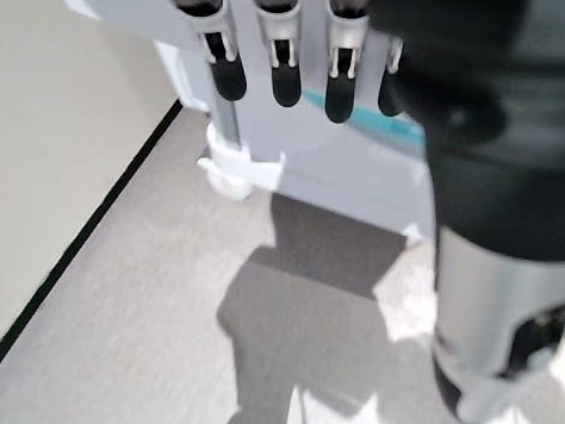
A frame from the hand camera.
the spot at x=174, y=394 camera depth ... 50.6 centimeters
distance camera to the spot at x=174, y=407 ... 49.8 centimeters
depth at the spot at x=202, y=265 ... 60.0 centimeters
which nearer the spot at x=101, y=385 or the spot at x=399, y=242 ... the spot at x=101, y=385
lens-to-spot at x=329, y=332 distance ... 54.7 centimeters
